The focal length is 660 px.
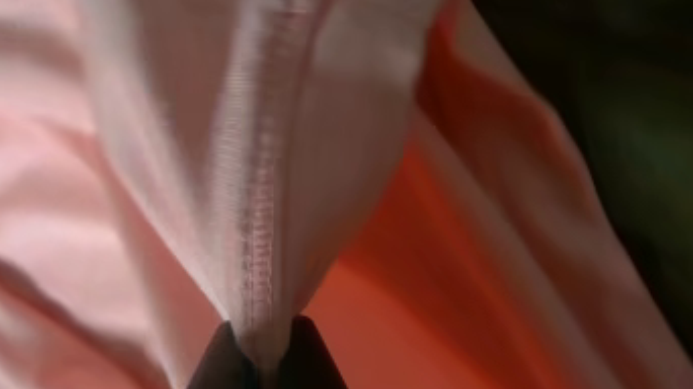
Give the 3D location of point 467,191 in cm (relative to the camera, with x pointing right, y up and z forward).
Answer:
(2.2, 0.1, 12.5)

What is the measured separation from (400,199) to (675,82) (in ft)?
0.17

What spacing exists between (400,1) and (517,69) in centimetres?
2.4

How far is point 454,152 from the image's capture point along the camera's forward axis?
125mm

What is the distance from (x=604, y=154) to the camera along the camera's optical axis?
0.12 meters

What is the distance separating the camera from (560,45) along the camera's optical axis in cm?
11.7

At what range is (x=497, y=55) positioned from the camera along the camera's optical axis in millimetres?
119

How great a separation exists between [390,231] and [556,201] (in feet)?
0.10

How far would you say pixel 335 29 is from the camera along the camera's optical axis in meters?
0.12

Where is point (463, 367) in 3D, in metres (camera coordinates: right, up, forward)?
(0.022, -0.034, 0.136)

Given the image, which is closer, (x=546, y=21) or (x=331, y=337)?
(x=546, y=21)

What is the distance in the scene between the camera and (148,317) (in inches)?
6.78

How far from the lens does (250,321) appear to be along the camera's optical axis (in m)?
0.09

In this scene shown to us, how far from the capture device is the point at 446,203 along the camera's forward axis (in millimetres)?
126

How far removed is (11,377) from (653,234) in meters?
0.17

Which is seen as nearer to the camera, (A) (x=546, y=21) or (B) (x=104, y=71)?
(A) (x=546, y=21)

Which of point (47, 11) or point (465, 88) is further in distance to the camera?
point (47, 11)

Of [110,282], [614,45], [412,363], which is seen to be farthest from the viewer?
[110,282]

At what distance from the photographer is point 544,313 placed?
127 millimetres

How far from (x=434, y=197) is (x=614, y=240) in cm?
3.1

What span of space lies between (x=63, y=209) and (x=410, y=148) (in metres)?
0.10

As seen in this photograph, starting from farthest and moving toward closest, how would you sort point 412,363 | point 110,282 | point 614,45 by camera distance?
1. point 110,282
2. point 412,363
3. point 614,45

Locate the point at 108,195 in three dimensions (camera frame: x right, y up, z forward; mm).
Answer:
(-61, 0, 165)
